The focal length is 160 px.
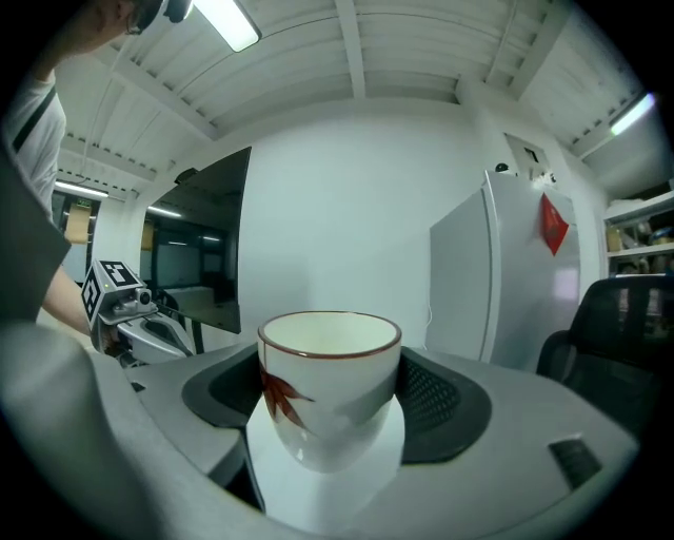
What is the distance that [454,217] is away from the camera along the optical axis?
0.54m

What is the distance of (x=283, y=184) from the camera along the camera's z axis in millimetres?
1046

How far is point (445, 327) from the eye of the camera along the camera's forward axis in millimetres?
590

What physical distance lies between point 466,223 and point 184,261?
1151 millimetres

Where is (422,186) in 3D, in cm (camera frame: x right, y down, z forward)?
(56.9, -51.1, 84.5)

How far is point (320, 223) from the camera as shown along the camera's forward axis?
0.97 m

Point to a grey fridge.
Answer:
(504, 274)

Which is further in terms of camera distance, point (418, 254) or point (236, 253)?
point (418, 254)

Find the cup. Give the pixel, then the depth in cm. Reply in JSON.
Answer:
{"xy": [328, 386], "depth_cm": 5.4}

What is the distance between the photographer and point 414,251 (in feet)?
2.79

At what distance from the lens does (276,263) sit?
1025 mm

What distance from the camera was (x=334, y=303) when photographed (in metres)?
0.94

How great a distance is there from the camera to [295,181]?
3.367ft

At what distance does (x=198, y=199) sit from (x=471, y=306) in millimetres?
1156

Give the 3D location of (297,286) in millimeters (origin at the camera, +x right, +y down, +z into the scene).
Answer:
(-214, 114, 988)

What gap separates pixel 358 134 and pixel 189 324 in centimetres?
197.5

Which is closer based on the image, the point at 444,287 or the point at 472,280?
the point at 472,280

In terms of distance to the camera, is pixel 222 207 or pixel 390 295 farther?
pixel 390 295

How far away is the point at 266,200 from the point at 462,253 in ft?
3.95
